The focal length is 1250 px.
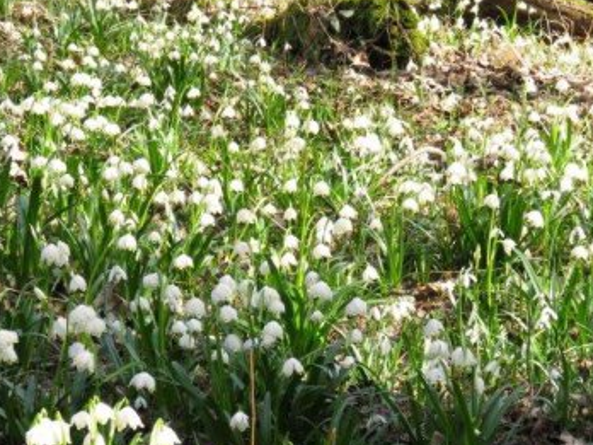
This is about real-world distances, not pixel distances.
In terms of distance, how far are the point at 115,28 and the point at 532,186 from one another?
3595 millimetres

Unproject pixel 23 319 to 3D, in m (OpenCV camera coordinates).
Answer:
(-0.85, 0.30, 3.91)

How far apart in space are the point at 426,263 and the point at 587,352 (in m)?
1.13

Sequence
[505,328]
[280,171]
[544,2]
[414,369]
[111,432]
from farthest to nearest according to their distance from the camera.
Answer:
1. [544,2]
2. [280,171]
3. [505,328]
4. [414,369]
5. [111,432]

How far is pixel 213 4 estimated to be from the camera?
926cm

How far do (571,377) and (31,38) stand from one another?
15.4ft

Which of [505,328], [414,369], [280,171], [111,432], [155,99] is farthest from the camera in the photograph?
[155,99]

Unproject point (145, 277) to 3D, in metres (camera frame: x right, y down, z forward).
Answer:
(-0.48, 0.17, 3.95)

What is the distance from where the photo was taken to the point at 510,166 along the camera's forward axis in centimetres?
514

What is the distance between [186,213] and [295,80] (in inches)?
91.2

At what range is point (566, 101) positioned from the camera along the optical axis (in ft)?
23.6

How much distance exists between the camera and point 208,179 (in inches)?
207

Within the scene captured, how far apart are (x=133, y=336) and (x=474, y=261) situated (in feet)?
4.82

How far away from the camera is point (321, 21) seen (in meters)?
8.23

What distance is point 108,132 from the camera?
5.51m

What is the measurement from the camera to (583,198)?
213 inches

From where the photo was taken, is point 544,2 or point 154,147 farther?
point 544,2

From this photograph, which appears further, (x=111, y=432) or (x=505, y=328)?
(x=505, y=328)

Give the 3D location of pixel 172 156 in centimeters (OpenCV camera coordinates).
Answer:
(-58, -31, 586)

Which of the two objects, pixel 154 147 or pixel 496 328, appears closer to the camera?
pixel 496 328

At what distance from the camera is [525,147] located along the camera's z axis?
18.4ft

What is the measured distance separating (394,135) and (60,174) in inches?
85.8

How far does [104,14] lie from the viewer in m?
8.40
